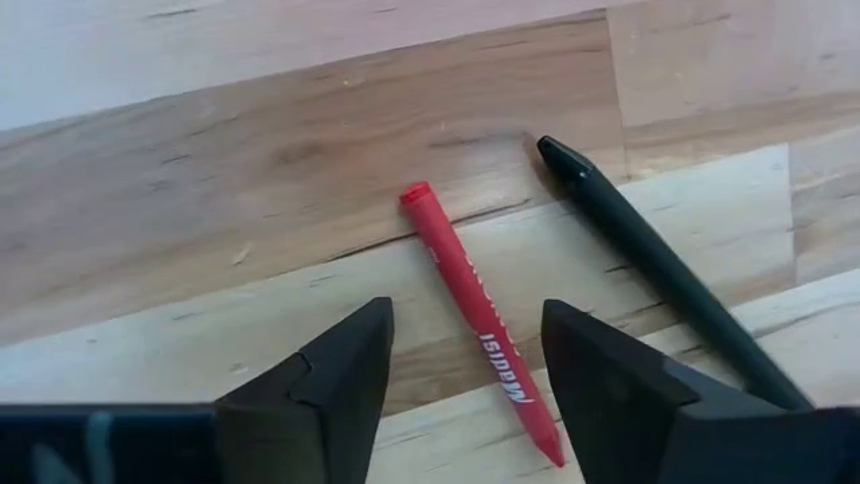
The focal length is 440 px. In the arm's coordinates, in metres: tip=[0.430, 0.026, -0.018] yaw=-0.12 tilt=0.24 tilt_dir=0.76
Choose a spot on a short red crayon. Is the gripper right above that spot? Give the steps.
Short red crayon: at (489, 328)
Spot straight below the gripper: (473, 321)
Gap right in the image ≈ 0.002 m
Gap up in the image ≈ 0.001 m
Image right, in the arm's axes = (cos(yaw), sin(yaw)) = (cos(-0.12), sin(-0.12)) = (0.993, -0.120)
Image up, in the arm's axes = (-sin(yaw), cos(yaw)) = (0.120, 0.993)
Move = gap right × image right + gap up × image up = 0.002 × (0.993, -0.120) + 0.001 × (0.120, 0.993) = (0.002, 0.001) m
New position = tip + move = (0.430, 0.026) + (0.002, 0.001) = (0.432, 0.027) m
Length of the move = √(0.002² + 0.001²) = 0.002 m
Lined up (within 0.02 m)? 0.002 < 0.02, so yes
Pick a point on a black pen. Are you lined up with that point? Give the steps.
Black pen: at (657, 269)
Spot straight below the gripper: (473, 321)
Gap right in the image ≈ 0.044 m
Gap up in the image ≈ 0.013 m
Image right, in the arm's axes = (cos(yaw), sin(yaw)) = (cos(-0.12), sin(-0.12)) = (0.993, -0.120)
Image up, in the arm's axes = (-sin(yaw), cos(yaw)) = (0.120, 0.993)
Move = gap right × image right + gap up × image up = 0.044 × (0.993, -0.120) + 0.013 × (0.120, 0.993) = (0.045, 0.008) m
New position = tip + move = (0.430, 0.026) + (0.045, 0.008) = (0.475, 0.034) m
Length of the move = √(0.045² + 0.008²) = 0.046 m
Lined up (within 0.02 m)? 0.046 ≥ 0.02, so no
